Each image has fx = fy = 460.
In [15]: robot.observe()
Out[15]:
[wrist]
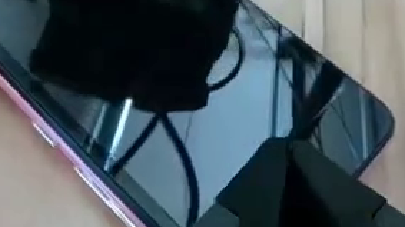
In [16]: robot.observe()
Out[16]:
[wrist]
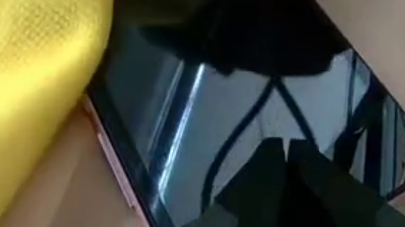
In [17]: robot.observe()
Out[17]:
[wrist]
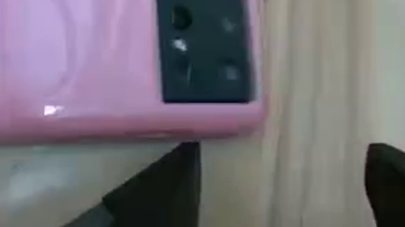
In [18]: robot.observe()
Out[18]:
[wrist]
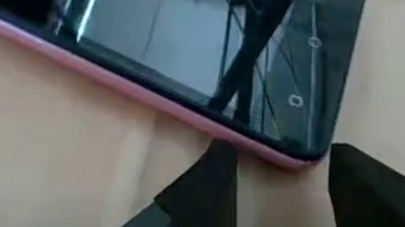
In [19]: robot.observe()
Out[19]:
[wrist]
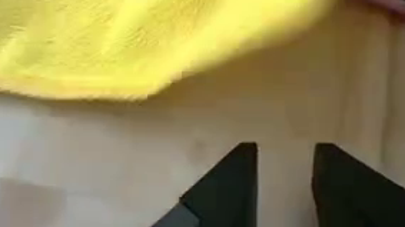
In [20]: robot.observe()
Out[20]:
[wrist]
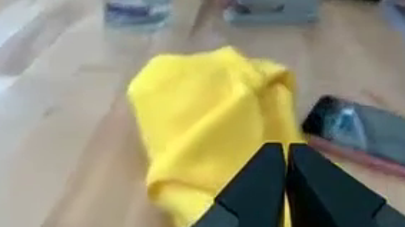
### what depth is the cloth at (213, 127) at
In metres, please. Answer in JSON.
{"result_m": 0.330}

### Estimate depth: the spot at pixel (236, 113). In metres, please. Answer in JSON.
{"result_m": 0.340}

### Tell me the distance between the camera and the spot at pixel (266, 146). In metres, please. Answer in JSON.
{"result_m": 0.104}

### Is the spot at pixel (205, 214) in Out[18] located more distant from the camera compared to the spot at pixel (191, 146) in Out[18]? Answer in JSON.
{"result": false}

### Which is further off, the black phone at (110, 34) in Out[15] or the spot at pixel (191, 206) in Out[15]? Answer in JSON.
{"result": "black phone at (110, 34) in Out[15]"}

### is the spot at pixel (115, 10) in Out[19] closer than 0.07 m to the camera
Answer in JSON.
{"result": false}

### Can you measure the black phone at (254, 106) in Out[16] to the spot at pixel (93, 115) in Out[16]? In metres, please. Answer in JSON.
{"result_m": 0.045}

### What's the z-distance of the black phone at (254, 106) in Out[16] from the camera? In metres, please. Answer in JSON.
{"result_m": 0.132}

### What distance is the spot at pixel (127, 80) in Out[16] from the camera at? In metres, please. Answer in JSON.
{"result_m": 0.135}

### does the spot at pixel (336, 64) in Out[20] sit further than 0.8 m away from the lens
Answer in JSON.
{"result": false}

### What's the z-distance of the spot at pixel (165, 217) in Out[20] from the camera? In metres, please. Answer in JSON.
{"result_m": 0.315}

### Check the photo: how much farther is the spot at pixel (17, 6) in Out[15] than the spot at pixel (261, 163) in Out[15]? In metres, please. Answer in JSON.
{"result_m": 0.045}

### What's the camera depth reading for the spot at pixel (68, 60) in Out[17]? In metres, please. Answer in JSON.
{"result_m": 0.104}

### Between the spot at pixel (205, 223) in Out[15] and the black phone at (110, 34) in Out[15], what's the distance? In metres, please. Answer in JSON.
{"result_m": 0.084}

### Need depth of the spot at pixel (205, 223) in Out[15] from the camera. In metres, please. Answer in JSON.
{"result_m": 0.069}

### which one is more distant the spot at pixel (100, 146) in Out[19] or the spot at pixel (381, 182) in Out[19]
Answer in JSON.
{"result": "spot at pixel (100, 146) in Out[19]"}

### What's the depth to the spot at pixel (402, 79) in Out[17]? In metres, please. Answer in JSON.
{"result_m": 0.190}

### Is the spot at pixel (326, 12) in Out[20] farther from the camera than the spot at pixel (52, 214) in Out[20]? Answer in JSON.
{"result": true}

